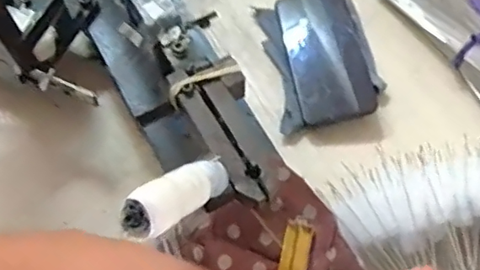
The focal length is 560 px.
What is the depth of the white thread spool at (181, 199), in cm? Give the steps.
Endpoints: (122, 229), (221, 162)
Physical size: about 6.8 cm
Size in pixels = sqrt((221 - 122)^2 + (229 - 162)^2) = 120 px
Distance from the camera = focal length * physical size / size in pixels = 560 * 6.8 / 120 = 31.7 cm
